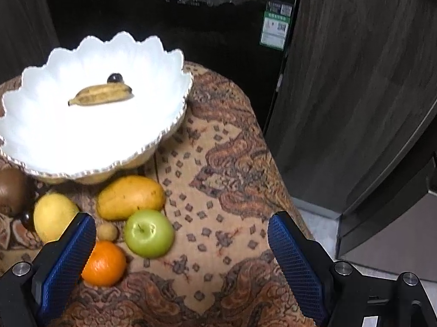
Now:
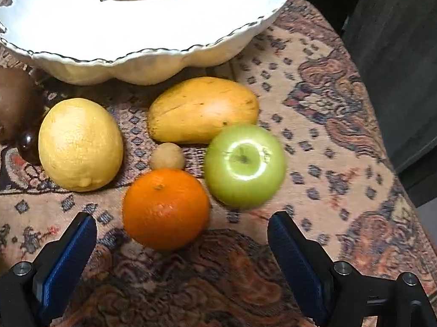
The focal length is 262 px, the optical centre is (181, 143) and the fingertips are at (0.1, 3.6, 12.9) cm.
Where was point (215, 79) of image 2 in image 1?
[134, 178]
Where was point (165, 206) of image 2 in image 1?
[98, 261]
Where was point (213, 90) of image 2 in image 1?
[132, 187]
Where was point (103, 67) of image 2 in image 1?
[65, 178]
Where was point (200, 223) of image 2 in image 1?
[120, 267]
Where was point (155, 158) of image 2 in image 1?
[99, 230]
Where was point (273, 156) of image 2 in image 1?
[159, 228]
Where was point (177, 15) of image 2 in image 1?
[120, 121]
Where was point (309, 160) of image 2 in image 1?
[203, 225]
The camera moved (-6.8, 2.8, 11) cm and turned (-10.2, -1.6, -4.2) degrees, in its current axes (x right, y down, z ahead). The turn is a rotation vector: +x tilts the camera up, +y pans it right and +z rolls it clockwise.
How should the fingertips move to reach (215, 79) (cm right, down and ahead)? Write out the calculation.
In image 1: (134, 178)
Lens distortion: small
Without the rotation = (134, 178) rotated by (10.2, 1.6, 4.2) degrees = (141, 128)
Parallax in x = 141 - 215 = -74 px
Pixels from centre = 141 - 181 = -40 px
Depth = (focal length * move right - pixels from centre * move ahead) / parallax = (262 * (-6.8) - (-40) * 11) / (-74) = (-1781.6 - (-440)) / (-74) = -1341.6 / (-74) = 18.1 cm
Right of the camera ~ 2.5 cm
Down from the camera ~ -4.6 cm
From the fingertips = (right, down, depth) - fingertips = (2.5, -4.6, 18.1) - (0.1, 3.6, 12.9) = (2.4, -8.2, 5.2) cm
Is that point where the fingertips would close? no
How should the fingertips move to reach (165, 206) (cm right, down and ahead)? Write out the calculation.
In image 1: (98, 261)
Lens distortion: too large to triangulate
Estimated depth ~ 12.7 cm
Right of the camera = (x - centre x) * depth / focal length = (165 - 181) * 12.7 / 262 = -0.8 cm
Down from the camera = (y - centre y) * depth / focal length = (206 - 143) * 12.7 / 262 = 3.1 cm
From the fingertips = (right, down, depth) - fingertips = (-0.8, 3.1, 12.7) - (0.1, 3.6, 12.9) = (-0.9, -0.5, -0.2) cm
Is that point where the fingertips would close? yes
